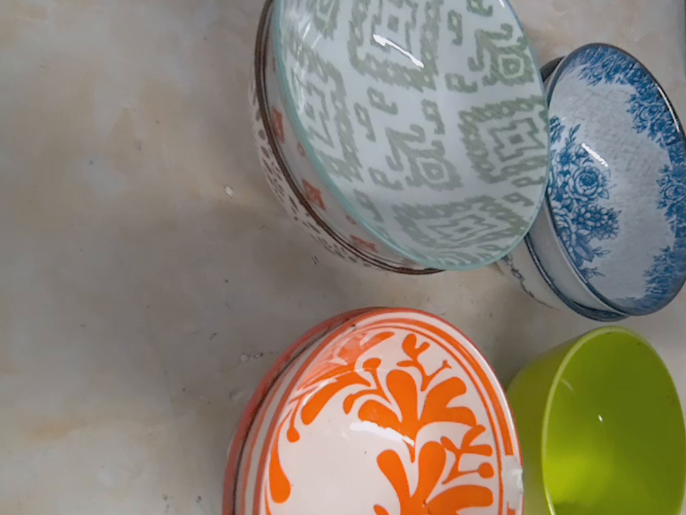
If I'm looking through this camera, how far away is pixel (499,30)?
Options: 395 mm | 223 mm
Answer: 223 mm
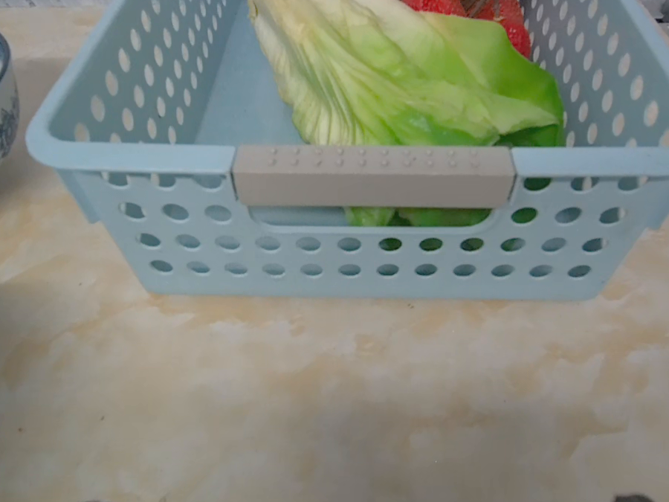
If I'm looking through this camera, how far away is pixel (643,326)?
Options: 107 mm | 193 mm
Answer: 193 mm
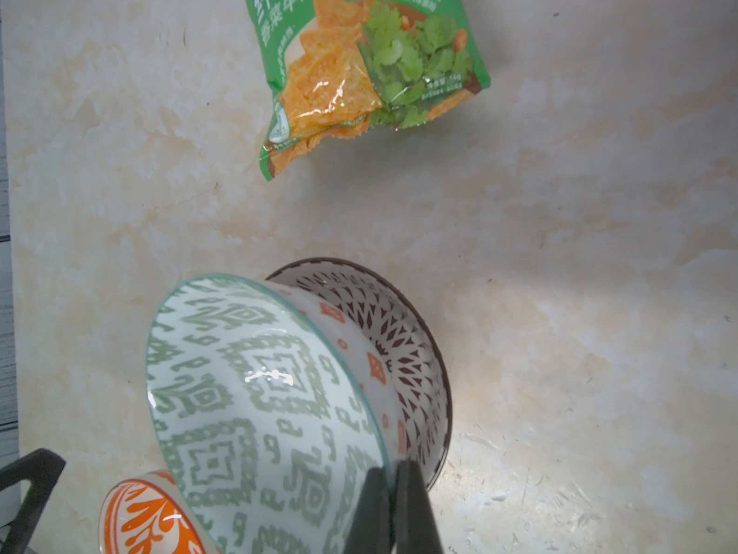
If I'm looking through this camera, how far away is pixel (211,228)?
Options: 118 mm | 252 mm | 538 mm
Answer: 252 mm
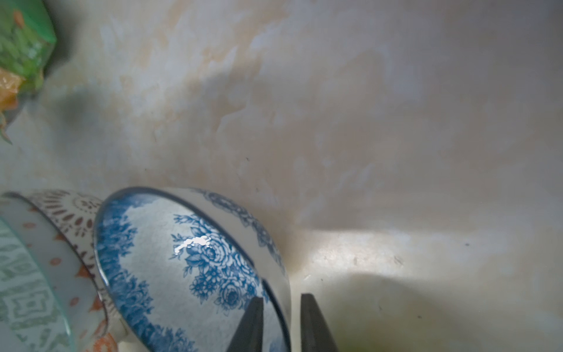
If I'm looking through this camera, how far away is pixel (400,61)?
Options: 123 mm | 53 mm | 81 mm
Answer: 81 mm
